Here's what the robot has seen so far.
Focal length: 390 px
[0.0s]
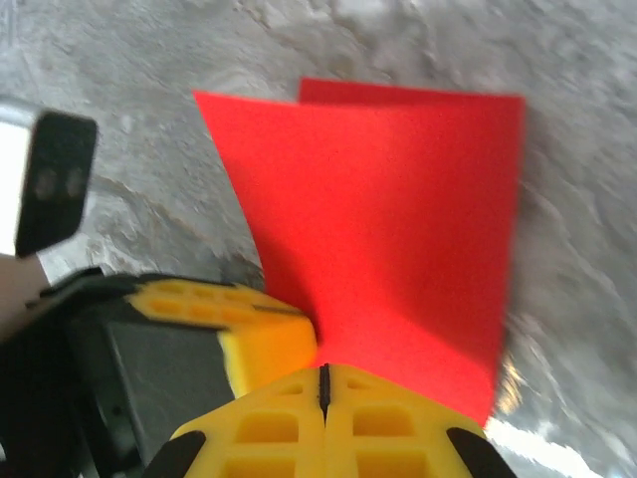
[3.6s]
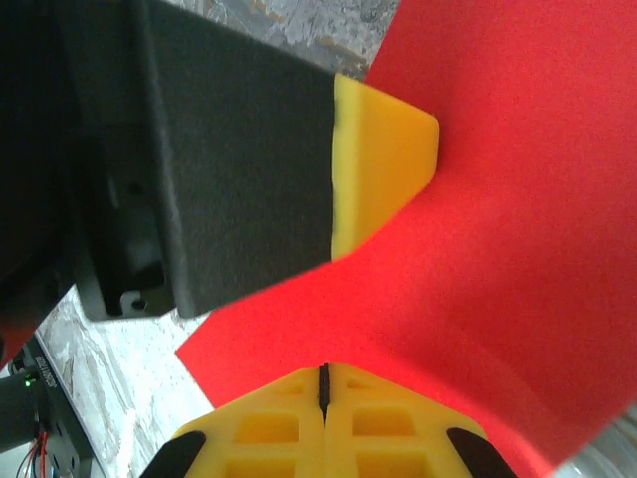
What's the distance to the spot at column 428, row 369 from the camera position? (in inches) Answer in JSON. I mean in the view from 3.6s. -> {"value_in": 4.2}
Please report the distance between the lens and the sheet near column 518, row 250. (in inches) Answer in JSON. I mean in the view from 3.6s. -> {"value_in": 3.5}
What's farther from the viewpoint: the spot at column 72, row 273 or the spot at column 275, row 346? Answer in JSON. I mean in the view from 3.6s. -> {"value": "spot at column 275, row 346"}
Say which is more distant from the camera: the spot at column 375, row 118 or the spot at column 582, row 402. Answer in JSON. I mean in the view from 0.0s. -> {"value": "spot at column 375, row 118"}
